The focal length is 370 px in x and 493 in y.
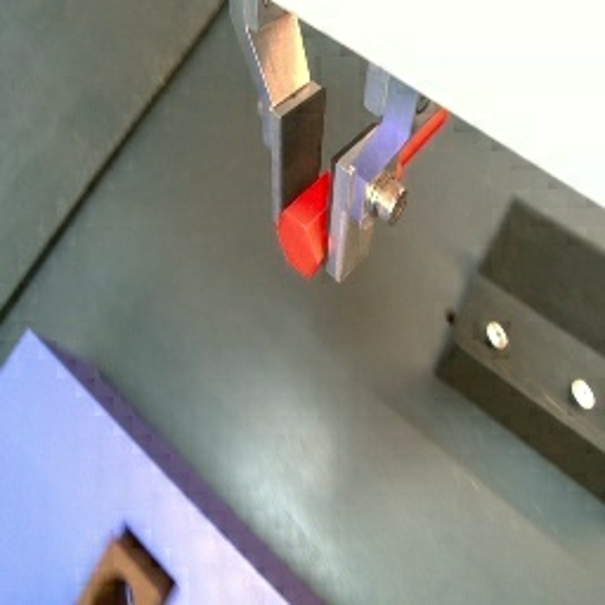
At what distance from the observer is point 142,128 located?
0.307m

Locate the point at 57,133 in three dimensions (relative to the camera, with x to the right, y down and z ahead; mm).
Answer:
(-176, -96, 272)

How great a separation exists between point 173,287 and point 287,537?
0.147m

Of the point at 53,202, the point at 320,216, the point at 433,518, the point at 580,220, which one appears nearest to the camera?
the point at 320,216

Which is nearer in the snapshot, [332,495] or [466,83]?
[466,83]

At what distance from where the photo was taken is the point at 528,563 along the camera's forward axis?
0.648ft

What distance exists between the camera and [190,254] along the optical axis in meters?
0.270

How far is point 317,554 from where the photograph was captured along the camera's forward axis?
20.9 centimetres

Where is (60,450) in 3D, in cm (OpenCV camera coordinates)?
(-11.8, 5.5, 18.4)

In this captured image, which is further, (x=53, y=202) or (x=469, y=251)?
(x=53, y=202)

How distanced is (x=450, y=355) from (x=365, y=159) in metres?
0.120

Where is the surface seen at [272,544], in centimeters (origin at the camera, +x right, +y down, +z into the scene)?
(-1.3, 10.4, 21.2)

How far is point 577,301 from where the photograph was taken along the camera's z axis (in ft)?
0.704

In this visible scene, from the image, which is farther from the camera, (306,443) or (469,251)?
(469,251)

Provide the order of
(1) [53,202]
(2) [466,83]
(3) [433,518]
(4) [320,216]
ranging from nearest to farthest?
(2) [466,83] → (4) [320,216] → (3) [433,518] → (1) [53,202]

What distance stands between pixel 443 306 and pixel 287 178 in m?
0.144

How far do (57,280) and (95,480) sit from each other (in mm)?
149

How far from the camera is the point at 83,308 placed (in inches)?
10.48

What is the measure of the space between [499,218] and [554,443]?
0.118m

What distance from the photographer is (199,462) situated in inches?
9.01

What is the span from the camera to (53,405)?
0.190m

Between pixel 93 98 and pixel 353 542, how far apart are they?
0.980ft

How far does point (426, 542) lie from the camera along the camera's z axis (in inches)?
8.07
